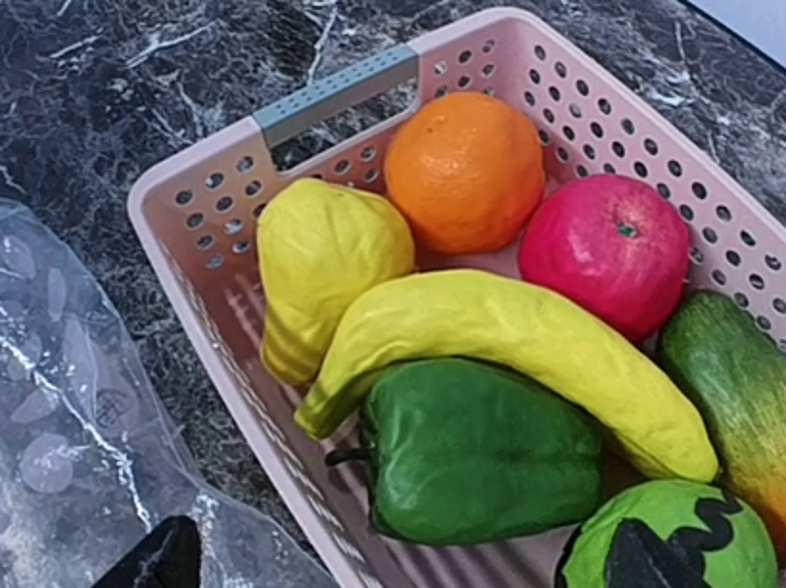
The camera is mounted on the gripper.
If a divider were set up midway between the red round fruit at (604,242) and the orange at (464,163), which compartment would the red round fruit at (604,242) end up in, from the camera's view: right or left?
A: left
B: right
=> B
Which side of the photo is the red round fruit at (604,242) on, left or right?
A: left
B: right
=> B
